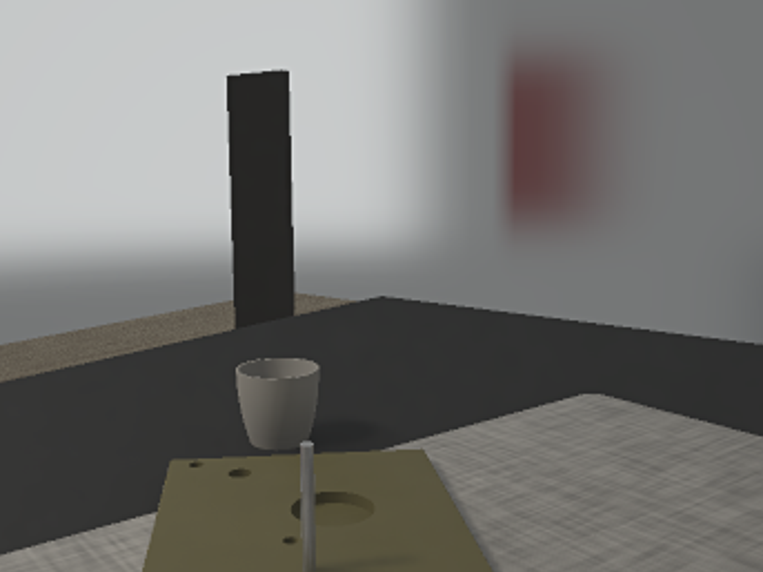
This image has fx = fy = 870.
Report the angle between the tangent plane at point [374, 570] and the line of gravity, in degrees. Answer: About 90 degrees.
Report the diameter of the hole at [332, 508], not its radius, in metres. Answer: About 0.04 m.
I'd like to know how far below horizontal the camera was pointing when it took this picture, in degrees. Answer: About 9 degrees.
